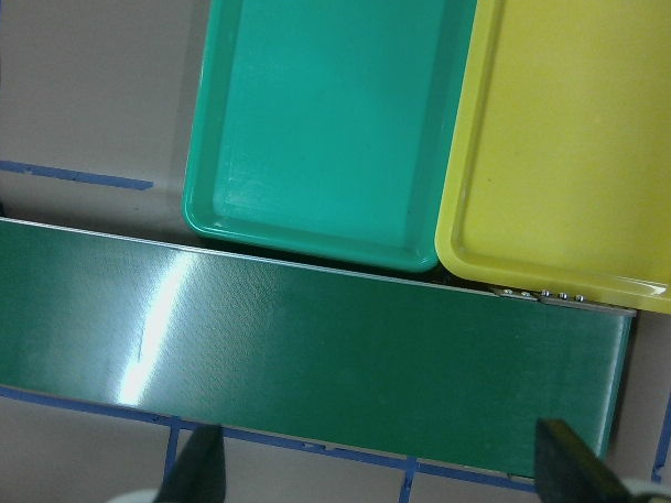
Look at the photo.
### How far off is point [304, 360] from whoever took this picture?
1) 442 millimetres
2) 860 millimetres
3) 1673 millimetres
1)

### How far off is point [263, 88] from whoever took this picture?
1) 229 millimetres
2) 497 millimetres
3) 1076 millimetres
2)

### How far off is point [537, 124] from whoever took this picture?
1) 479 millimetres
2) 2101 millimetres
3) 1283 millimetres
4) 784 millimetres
1)

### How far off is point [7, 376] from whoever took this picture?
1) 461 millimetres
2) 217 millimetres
1)

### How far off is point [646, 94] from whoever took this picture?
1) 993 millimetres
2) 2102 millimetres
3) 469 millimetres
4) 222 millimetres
3)

